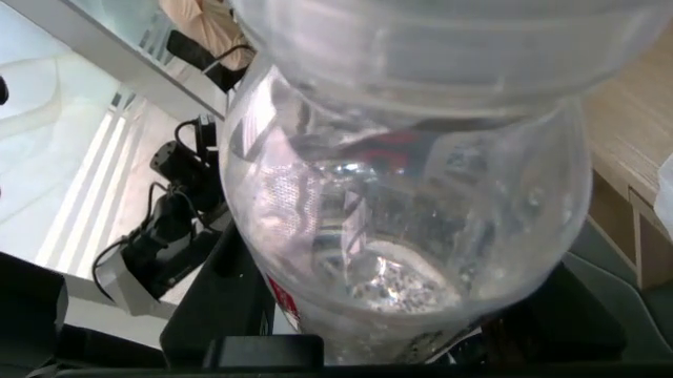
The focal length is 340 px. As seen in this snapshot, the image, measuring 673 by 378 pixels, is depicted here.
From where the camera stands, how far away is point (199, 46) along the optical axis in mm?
1968

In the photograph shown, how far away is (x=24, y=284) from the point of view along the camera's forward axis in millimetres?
330

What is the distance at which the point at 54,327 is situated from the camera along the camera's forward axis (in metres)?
0.337

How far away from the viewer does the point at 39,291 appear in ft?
1.102

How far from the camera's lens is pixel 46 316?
0.333 meters

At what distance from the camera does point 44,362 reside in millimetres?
336
